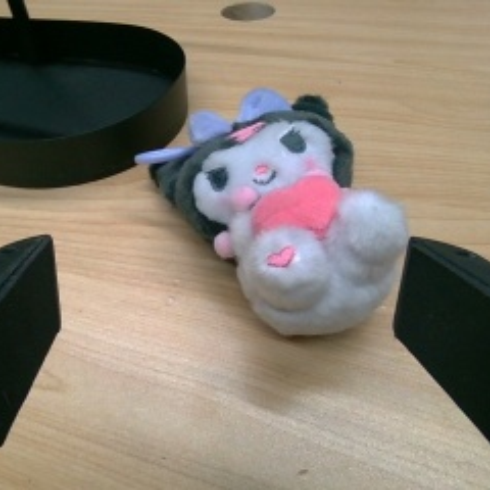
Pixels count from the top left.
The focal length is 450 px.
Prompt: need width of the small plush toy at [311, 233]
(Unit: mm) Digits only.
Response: 65

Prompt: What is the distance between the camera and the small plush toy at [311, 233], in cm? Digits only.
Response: 13.5

